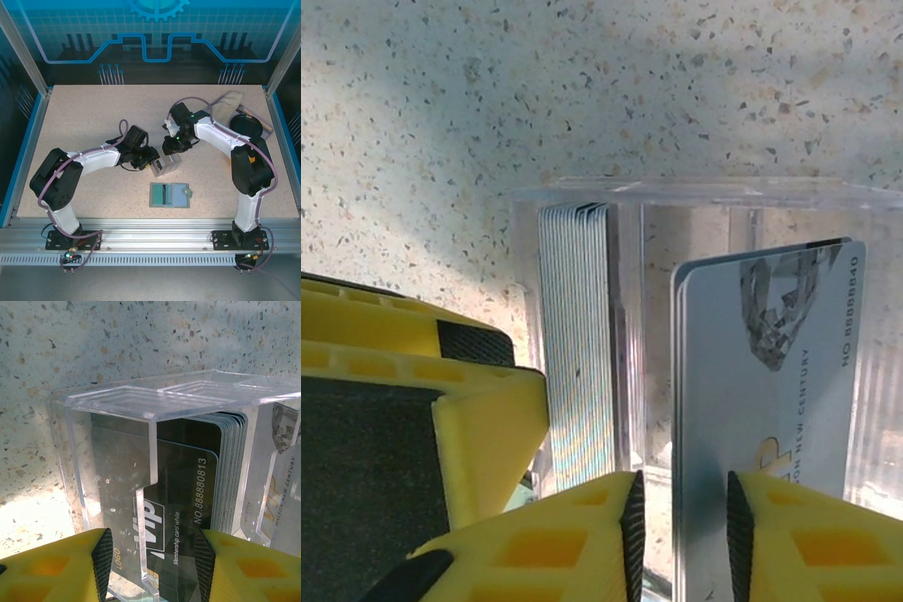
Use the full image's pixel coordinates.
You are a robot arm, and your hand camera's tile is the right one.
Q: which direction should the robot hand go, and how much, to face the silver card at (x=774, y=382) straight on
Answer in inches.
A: 0.7 inches right, 0.5 inches up
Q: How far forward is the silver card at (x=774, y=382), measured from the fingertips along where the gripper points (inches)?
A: 0.7 inches
